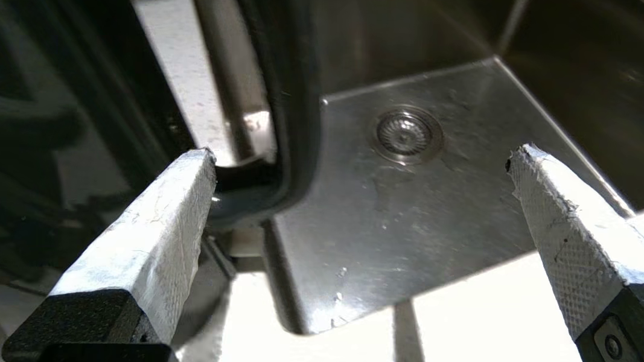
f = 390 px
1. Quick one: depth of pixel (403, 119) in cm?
Maybe 63.2 cm.
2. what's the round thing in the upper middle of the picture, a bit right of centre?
a sink drain
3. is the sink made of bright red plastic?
no, it's grey metal
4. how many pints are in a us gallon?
there are 8 pints in a us gallon.
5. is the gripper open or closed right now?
the gripper is open, with its two fingers spread apart.
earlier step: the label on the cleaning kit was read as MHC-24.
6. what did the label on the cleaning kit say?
the label on the cleaning kit said MHC-24.
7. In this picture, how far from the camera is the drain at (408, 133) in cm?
I'd say 61.7 cm.
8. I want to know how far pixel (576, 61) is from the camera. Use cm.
55.9 cm from the camera.
